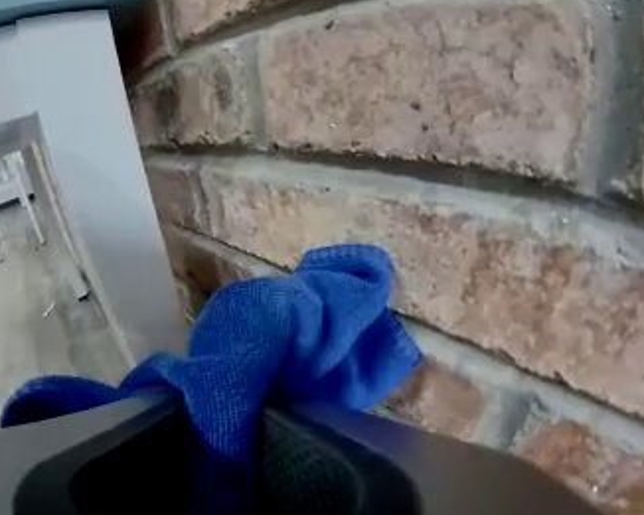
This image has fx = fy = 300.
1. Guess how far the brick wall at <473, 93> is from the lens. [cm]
~7.6 cm
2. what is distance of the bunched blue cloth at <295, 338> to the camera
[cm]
~10.8 cm
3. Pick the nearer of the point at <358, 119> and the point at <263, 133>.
the point at <358, 119>
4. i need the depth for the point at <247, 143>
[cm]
~13.2 cm
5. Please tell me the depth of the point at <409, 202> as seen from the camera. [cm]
~10.2 cm
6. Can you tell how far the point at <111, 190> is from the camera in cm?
~13.7 cm
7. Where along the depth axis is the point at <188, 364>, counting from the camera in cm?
~8.9 cm
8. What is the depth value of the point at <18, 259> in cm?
~130.8 cm
